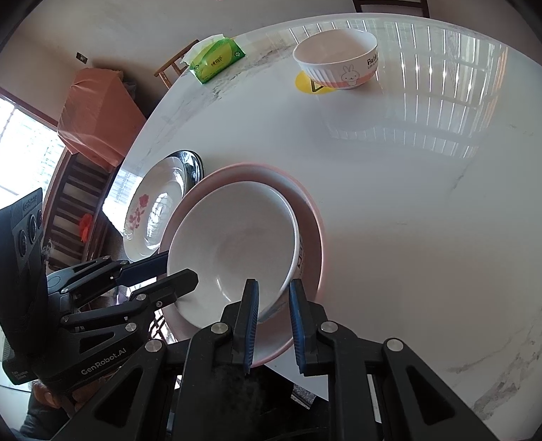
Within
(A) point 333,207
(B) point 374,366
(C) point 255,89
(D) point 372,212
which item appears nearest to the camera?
(B) point 374,366

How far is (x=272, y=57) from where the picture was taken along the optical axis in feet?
1.200

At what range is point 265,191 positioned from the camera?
0.155 metres

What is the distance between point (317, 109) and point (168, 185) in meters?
0.260

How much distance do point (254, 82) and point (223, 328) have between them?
0.407 metres

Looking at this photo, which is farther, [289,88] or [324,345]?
[289,88]

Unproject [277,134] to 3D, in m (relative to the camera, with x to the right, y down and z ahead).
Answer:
(0.008, -0.114, 0.272)

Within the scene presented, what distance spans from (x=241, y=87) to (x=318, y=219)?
1.179ft

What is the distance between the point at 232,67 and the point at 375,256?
513 mm

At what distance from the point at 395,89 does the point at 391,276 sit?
23.2 cm

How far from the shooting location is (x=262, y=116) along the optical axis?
0.300 meters

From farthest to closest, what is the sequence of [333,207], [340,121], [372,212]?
[340,121]
[333,207]
[372,212]

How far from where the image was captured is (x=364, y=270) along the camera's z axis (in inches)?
6.78

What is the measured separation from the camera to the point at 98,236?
187.1cm

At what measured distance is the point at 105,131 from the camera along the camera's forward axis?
1.532 metres

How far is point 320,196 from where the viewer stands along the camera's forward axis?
0.215 meters

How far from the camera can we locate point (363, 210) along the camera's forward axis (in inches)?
7.46

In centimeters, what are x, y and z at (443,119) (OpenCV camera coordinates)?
(19.6, -11.9, 17.0)

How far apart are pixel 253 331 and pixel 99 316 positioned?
0.315 feet

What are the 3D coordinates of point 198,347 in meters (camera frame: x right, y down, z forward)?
(-0.026, 0.044, 0.065)

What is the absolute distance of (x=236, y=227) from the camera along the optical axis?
18.2 centimetres

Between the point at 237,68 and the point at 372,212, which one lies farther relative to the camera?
the point at 237,68

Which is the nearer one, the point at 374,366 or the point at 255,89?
the point at 374,366
